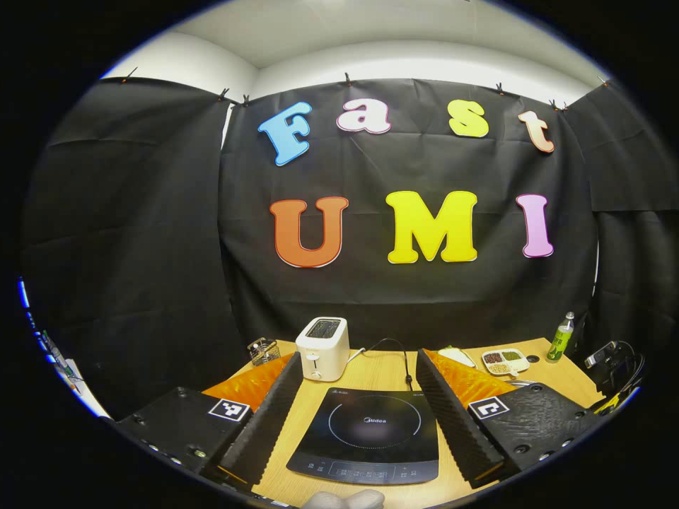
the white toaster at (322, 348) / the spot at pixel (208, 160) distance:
0.960 m
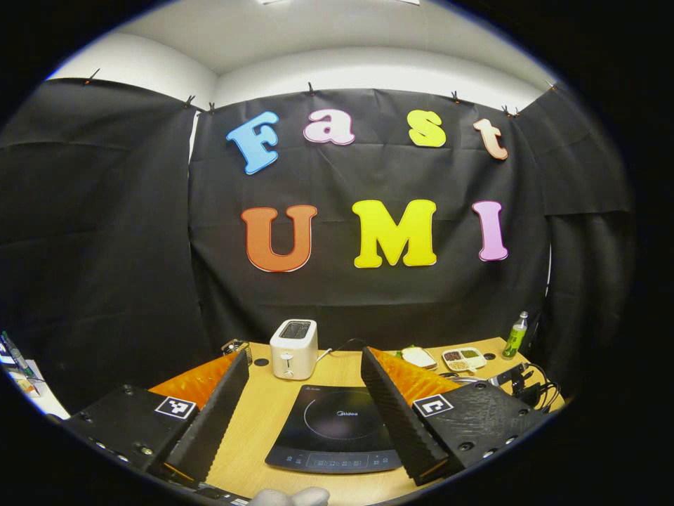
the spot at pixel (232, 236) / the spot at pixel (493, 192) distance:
1.197 m
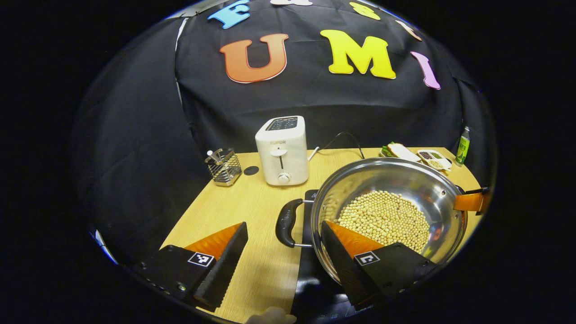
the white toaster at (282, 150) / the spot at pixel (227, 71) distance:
0.520 m
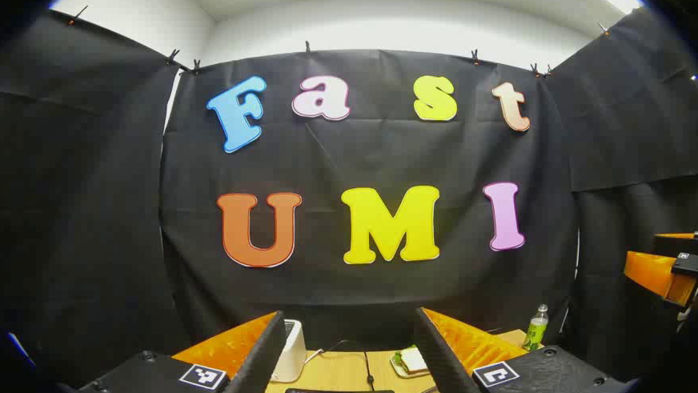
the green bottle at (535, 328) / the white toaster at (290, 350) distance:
0.687 m
